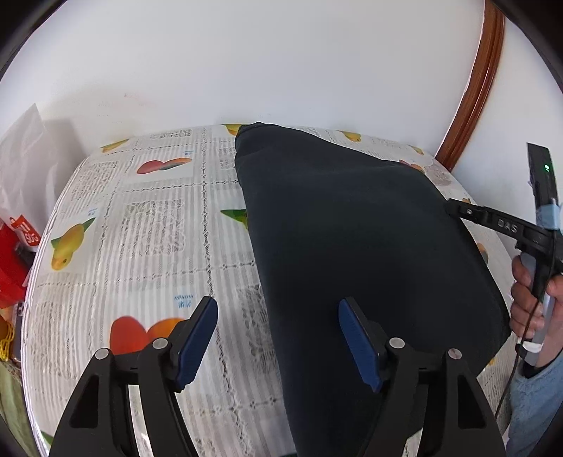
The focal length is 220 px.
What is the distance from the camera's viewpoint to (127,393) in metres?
0.052

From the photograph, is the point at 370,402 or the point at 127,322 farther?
the point at 127,322

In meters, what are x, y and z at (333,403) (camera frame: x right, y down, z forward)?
(0.029, 0.087, 0.087)

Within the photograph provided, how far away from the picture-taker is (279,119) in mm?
384

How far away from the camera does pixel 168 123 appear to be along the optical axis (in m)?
0.325

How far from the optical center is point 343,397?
0.089 m

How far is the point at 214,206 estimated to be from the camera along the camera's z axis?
236mm

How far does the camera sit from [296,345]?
108mm

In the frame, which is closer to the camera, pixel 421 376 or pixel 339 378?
pixel 421 376

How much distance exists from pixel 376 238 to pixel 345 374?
4.08 inches

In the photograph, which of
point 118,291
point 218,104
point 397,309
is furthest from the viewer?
point 218,104

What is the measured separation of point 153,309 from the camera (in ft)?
0.509

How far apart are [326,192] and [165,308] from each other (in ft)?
0.569

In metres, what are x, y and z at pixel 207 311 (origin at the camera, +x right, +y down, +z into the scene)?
(-0.035, 0.036, 0.098)

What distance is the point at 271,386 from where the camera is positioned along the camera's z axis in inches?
5.27

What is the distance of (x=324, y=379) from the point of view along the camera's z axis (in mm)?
95

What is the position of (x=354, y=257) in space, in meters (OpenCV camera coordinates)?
(0.054, 0.012, 0.144)

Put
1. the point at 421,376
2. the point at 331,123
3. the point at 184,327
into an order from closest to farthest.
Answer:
the point at 421,376
the point at 184,327
the point at 331,123

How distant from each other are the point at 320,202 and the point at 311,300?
8.6cm

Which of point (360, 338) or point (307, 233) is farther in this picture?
point (307, 233)

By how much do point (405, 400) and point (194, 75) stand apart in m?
0.440

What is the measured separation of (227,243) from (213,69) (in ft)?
1.009

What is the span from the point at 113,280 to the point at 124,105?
326 mm
